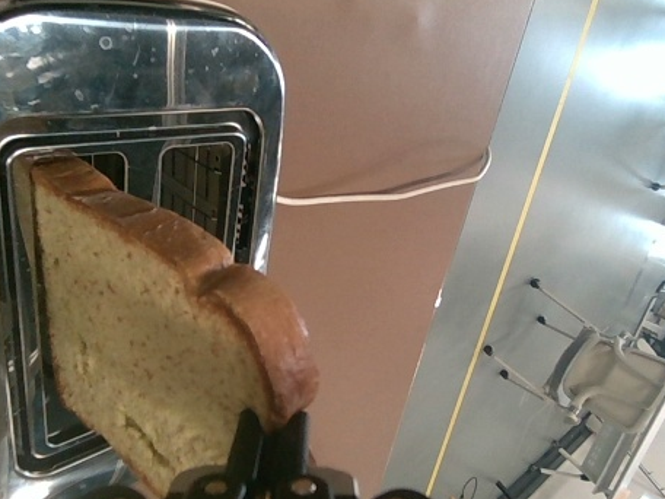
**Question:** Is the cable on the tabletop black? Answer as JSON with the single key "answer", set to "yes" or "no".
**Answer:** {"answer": "no"}

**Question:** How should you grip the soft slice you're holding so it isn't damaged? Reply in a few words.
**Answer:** Gently, without squeezing hard.

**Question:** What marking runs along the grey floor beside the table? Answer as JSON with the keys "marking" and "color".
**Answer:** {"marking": "straight line", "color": "yellow"}

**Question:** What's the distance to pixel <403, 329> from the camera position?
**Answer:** 84.8cm

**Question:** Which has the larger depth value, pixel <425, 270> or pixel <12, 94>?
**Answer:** pixel <425, 270>

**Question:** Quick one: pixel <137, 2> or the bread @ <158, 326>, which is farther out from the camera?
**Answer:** pixel <137, 2>

